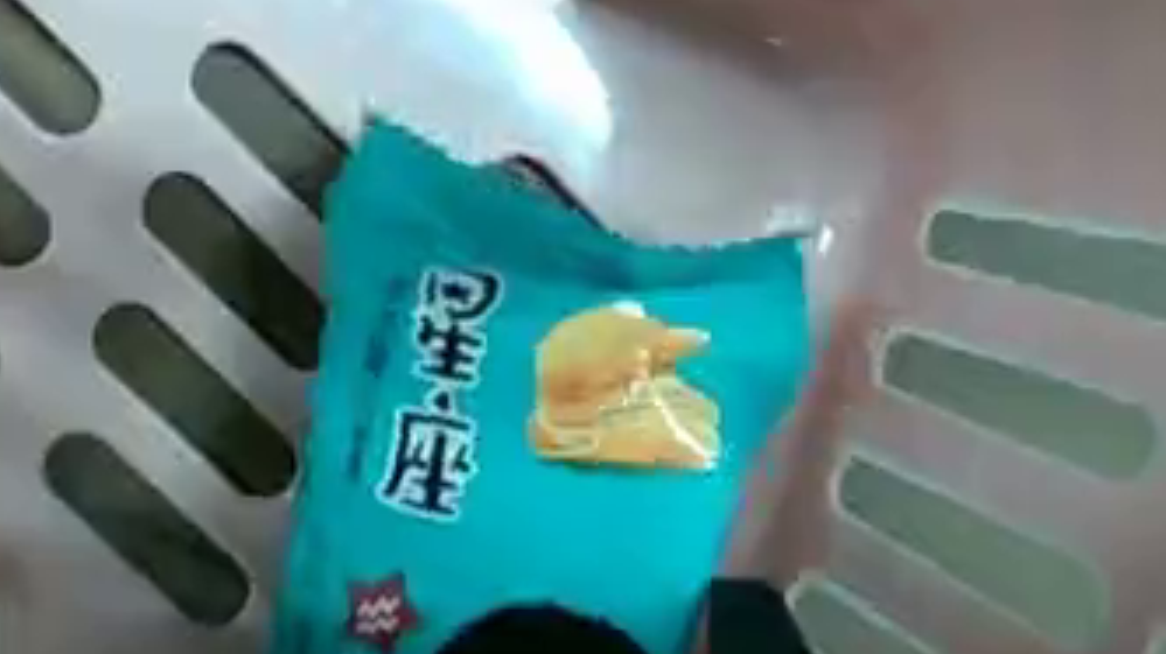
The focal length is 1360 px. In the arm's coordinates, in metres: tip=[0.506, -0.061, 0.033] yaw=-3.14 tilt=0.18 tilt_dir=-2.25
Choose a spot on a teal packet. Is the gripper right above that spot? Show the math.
Teal packet: pixel (519, 599)
Going straight down, the gripper lands at: (361, 606)
Offset right in the picture ≈ 0.018 m
Offset up in the picture ≈ 0.001 m
Picture right, in the arm's axes = (cos(yaw), sin(yaw)) = (cos(-3.14), sin(-3.14)) = (-1.000, -0.002)
Picture up, in the arm's axes = (-sin(yaw), cos(yaw)) = (0.002, -1.000)
Move = offset right × picture right + offset up × picture up = 0.018 × (-1.000, -0.002) + 0.001 × (0.002, -1.000) = (-0.018, -0.001) m
New position = tip + move = (0.506, -0.061) + (-0.018, -0.001) = (0.488, -0.062) m
Distance to move = √((-0.018)² + (-0.001)²) = 0.018 m
Lined up (within 0.02 m)? 0.018 < 0.02, so yes
